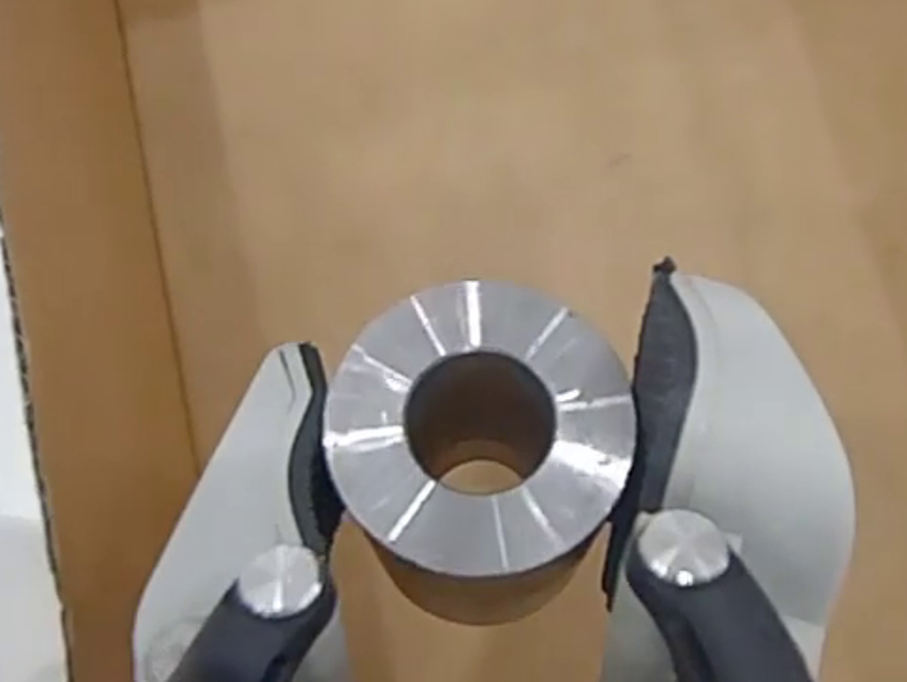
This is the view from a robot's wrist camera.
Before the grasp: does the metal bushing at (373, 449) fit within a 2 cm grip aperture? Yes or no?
No.

